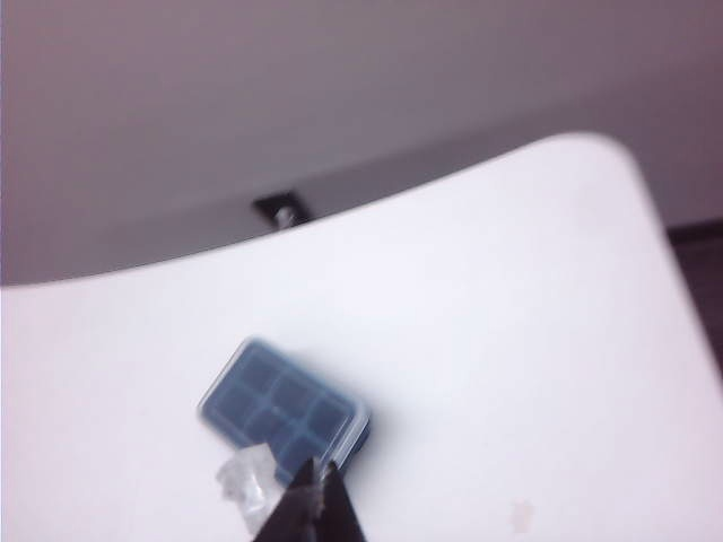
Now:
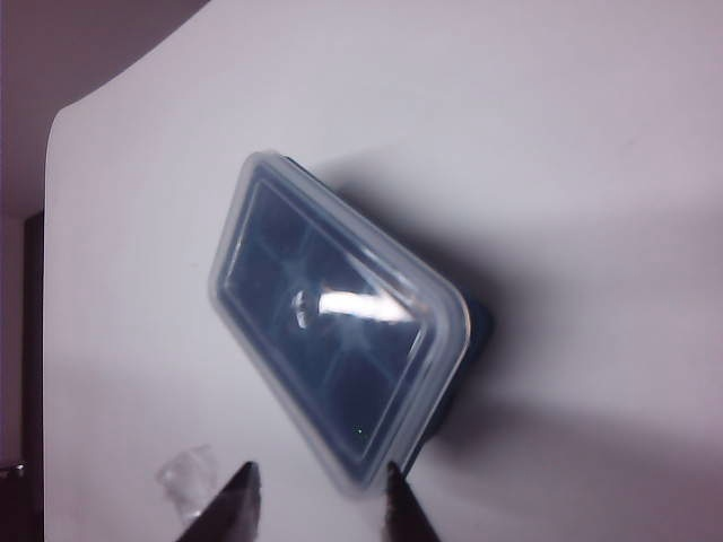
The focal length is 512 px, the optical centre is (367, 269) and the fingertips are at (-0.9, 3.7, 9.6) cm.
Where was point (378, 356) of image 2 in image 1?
[318, 435]
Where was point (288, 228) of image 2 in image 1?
[261, 377]
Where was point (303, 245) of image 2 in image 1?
[274, 384]
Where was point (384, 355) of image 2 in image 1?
[322, 434]
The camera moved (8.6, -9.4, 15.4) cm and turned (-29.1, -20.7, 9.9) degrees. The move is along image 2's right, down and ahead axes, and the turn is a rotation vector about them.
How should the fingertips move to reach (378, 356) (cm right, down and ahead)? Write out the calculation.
Same point in image 1: (318, 435)
Lens distortion: small
With the camera's turn undone = (318, 435) rotated by (29.1, 20.7, -9.9) degrees = (515, 157)
Disparity in y = 157 − 356 = -199 px
Pixels from centre = 157 − 269 = -112 px
Depth = (focal length × move down − pixels from centre × move ahead) / disparity = (512 × (-9.4) − (-112) × 15.4) / (-199) = (-4812.8 − (-1724.8)) / (-199) = -3088 / (-199) = 15.5 cm
Right of the camera = (x − centre x) × depth / focal length = (378 − 367) × 15.5 / 512 = 0.3 cm
Down from the camera = (y − centre y) × depth / focal length = (356 − 269) × 15.5 / 512 = 2.6 cm
Offset = (right, down, depth) − fingertips = (0.3, 2.6, 15.5) − (-0.9, 3.7, 9.6) = (1.2, -1.1, 5.9) cm
Between the fingers? no
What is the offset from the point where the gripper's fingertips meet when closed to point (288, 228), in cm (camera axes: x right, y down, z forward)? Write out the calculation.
Same point in image 1: (261, 377)
Lens distortion: small
With the camera's turn undone = (261, 377) rotated by (29.1, 20.7, -9.9) degrees = (448, 109)
Disparity in x = 448 − 288 = 160 px
Pixels from centre = 448 − 367 = 81 px
Depth = (focal length × move right − pixels from centre × move ahead) / disparity = (512 × 8.6 − 81 × 15.4) / 160 = (4403.2 − 1247.4) / 160 = 3155.8 / 160 = 19.7 cm
Right of the camera = (x − centre x) × depth / focal length = (288 − 367) × 19.7 / 512 = -3.0 cm
Down from the camera = (y − centre y) × depth / focal length = (228 − 269) × 19.7 / 512 = -1.6 cm
Offset = (right, down, depth) − fingertips = (-3.0, -1.6, 19.7) − (-0.9, 3.7, 9.6) = (-2.1, -5.3, 10.1) cm
Between the fingers? no
